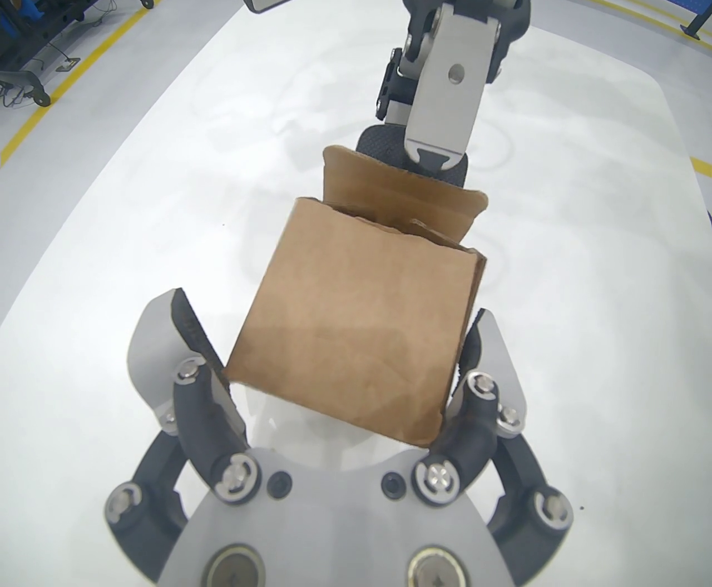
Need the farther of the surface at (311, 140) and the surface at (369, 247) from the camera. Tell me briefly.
My answer is the surface at (311, 140).
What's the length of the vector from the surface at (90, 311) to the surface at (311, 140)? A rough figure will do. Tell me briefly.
Just about 0.22 meters.
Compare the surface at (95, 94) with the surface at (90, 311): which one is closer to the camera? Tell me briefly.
Looks like the surface at (90, 311).
